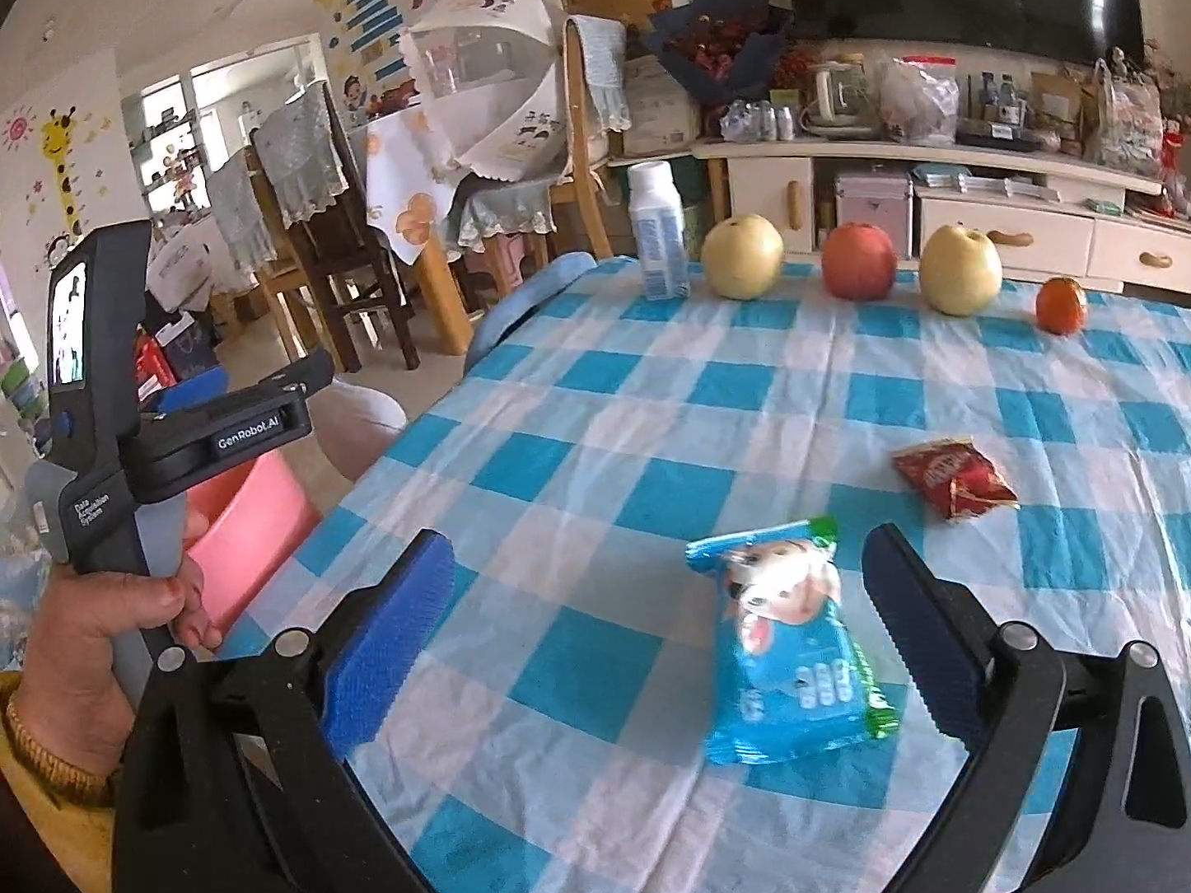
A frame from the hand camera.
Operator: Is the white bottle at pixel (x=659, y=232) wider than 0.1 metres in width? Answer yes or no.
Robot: no
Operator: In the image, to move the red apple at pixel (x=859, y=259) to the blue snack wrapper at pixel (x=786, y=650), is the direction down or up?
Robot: down
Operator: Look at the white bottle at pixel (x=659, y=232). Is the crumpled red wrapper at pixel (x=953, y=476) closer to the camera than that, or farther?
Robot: closer
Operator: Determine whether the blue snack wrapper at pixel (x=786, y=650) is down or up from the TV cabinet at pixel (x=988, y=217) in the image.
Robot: down
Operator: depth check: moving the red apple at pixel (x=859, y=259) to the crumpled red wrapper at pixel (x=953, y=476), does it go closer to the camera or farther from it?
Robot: closer
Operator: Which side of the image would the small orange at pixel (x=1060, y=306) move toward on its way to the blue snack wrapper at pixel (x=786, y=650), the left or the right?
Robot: left
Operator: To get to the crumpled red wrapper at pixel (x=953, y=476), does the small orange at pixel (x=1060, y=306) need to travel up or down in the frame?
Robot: down
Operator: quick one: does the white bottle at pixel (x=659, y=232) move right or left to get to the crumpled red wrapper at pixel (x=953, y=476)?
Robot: right
